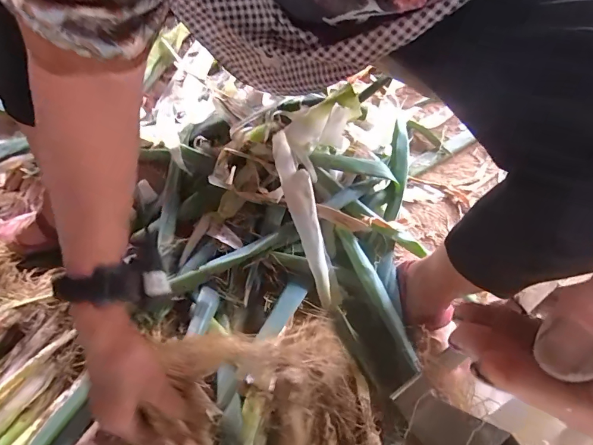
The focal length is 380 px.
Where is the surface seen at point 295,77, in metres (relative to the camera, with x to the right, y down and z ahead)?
(0.000, -0.183, 0.484)

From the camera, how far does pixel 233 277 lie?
614 mm

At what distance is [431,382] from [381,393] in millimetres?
140

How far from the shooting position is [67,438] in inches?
18.14

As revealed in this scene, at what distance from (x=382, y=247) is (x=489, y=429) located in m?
0.34

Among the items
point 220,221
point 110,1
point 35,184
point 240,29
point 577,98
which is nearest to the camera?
point 110,1

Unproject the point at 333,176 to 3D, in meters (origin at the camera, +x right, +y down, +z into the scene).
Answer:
(0.061, -0.076, 0.631)

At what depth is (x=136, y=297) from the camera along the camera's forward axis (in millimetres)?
378

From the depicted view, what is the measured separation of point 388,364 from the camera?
56.4 centimetres

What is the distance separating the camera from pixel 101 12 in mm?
267

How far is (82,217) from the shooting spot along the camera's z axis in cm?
33.8

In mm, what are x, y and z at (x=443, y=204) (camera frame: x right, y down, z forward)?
(270, -32, 697)

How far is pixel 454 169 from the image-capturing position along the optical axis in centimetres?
71.8

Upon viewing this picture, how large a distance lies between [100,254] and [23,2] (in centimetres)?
19.2

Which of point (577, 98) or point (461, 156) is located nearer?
point (577, 98)

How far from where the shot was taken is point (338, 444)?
50.7 cm

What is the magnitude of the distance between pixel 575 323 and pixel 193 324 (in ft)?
1.69

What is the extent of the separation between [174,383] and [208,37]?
41.2 centimetres

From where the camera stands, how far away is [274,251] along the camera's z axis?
61.4cm

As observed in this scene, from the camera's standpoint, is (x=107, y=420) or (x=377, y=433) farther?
(x=377, y=433)

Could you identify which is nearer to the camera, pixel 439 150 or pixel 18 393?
pixel 18 393

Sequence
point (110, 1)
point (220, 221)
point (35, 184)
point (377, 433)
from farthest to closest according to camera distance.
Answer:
1. point (35, 184)
2. point (220, 221)
3. point (377, 433)
4. point (110, 1)

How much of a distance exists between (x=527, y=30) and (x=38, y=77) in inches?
16.78
